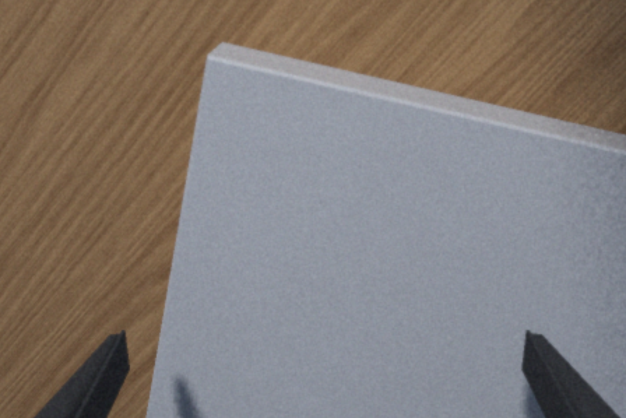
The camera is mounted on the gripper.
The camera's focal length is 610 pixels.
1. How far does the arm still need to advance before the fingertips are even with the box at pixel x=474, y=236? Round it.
2 cm
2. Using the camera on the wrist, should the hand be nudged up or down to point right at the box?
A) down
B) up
B
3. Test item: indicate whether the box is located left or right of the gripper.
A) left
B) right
B
